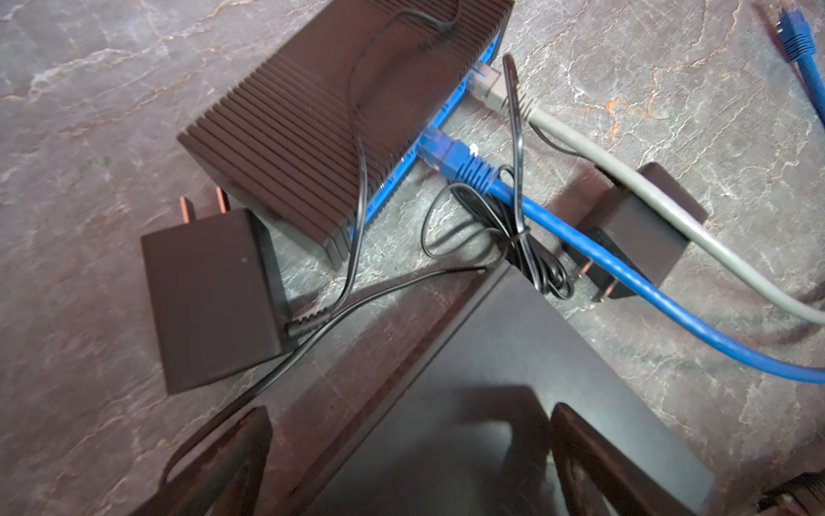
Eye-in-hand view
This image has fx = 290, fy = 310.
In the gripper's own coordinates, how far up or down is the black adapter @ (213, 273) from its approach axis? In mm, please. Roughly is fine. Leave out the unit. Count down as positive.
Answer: -41
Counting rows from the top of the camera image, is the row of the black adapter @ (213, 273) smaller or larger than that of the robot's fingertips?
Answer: smaller
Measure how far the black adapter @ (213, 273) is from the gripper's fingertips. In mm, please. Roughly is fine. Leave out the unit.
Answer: 78
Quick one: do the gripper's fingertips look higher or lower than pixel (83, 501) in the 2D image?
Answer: higher
